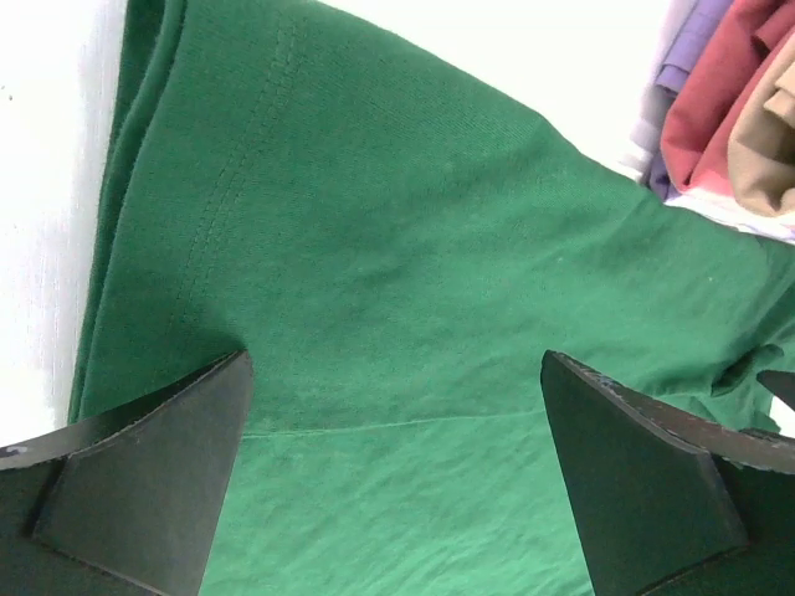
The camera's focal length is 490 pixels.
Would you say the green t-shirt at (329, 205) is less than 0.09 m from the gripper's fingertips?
yep

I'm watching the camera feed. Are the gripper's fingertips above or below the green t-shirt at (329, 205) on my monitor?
below

